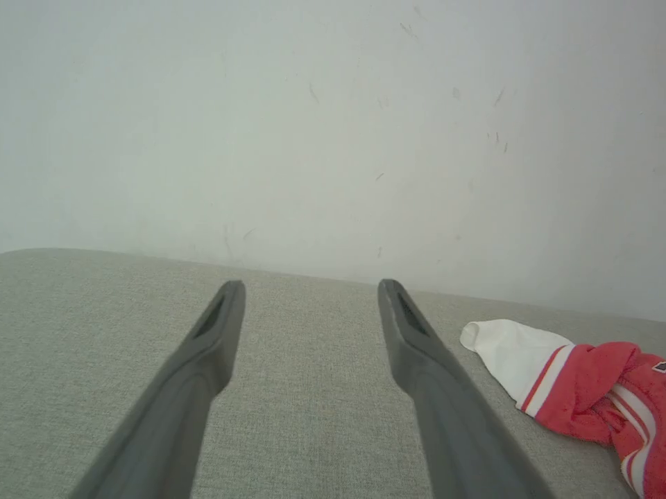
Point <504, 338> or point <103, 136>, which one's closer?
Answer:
point <504, 338>
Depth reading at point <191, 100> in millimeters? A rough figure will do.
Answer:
488
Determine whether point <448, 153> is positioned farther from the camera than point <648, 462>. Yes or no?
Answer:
yes
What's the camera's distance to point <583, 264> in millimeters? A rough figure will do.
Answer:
609
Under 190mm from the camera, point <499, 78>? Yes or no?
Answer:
no
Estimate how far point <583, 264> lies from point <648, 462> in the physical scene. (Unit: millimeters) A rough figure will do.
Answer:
482
